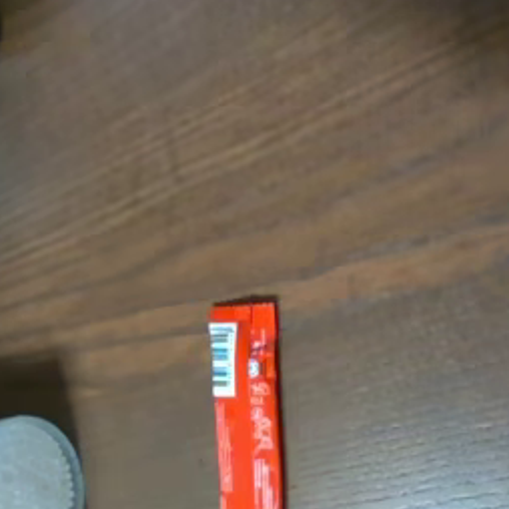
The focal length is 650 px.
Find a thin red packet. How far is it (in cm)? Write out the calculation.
Pixel: (243, 325)
Endpoints: (222, 483), (282, 480)
Apparent span = √((282 − 222)² + (483 − 480)²) = 60 px
True span ≈ 2.7 cm
Depth = focal length × true span / apparent span = 650 × 2.7 / 60 = 29.3 cm
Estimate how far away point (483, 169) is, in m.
0.24
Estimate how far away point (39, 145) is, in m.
0.35
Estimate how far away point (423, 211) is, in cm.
25.3
